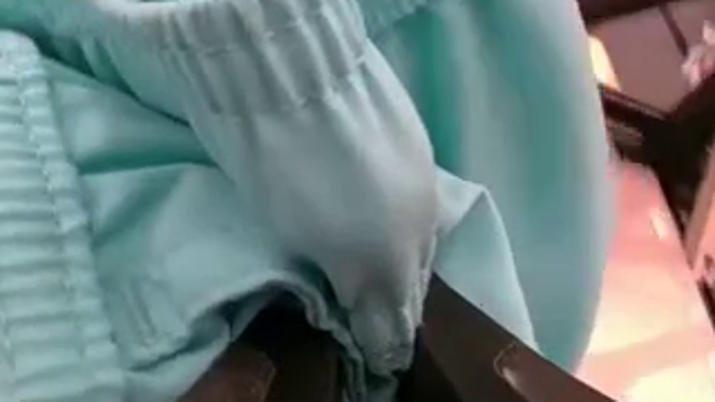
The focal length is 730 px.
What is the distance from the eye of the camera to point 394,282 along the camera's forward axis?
0.083 m

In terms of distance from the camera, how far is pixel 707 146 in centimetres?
57.7

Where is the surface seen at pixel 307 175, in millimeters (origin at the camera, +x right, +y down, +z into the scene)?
(-6, -3, 80)

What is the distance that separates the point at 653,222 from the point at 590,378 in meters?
0.181

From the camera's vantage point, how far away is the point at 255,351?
2.87 inches

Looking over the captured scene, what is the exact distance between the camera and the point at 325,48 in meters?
0.077

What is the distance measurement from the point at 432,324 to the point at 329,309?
0.011 meters

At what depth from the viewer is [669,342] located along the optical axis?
49.1cm

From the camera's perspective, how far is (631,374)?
1.503 feet

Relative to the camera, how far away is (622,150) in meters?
0.625

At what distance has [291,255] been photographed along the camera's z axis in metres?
0.084

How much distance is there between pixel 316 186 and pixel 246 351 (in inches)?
0.76

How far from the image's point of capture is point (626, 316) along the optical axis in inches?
19.34

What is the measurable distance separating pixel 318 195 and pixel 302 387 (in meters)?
0.022

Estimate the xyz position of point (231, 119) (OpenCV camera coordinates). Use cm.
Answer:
(-1.4, -0.9, 7.8)

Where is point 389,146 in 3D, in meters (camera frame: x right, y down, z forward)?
(0.003, -0.006, 0.082)
